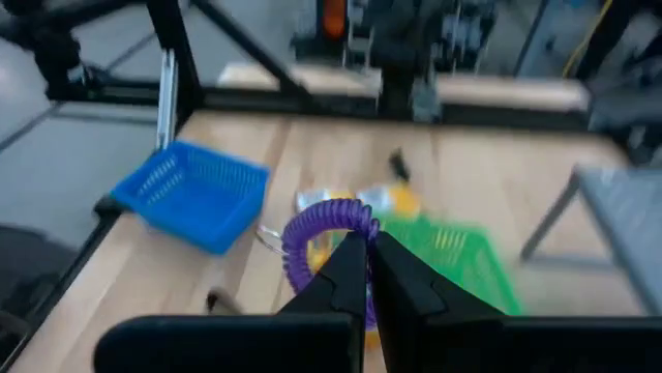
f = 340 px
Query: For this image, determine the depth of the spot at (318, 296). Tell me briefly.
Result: Looks like 6.3 centimeters.
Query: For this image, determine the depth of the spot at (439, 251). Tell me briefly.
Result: Looks like 37.1 centimeters.
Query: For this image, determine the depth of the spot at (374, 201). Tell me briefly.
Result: Looks like 43.7 centimeters.
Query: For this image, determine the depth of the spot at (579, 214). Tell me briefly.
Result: Looks like 44.0 centimeters.
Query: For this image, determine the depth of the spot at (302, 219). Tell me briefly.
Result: Looks like 11.5 centimeters.
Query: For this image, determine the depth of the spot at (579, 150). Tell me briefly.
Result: Looks like 53.8 centimeters.
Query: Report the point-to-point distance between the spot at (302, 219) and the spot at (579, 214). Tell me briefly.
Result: I get 47.0 centimeters.
